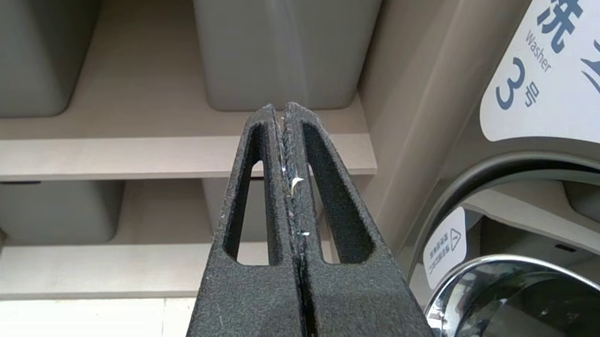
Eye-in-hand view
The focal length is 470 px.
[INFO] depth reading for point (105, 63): 77.1 centimetres
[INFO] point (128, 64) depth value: 77.7 centimetres
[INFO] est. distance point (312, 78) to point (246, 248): 47.8 centimetres
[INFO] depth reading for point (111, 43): 80.5 centimetres
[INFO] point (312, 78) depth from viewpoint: 68.0 centimetres
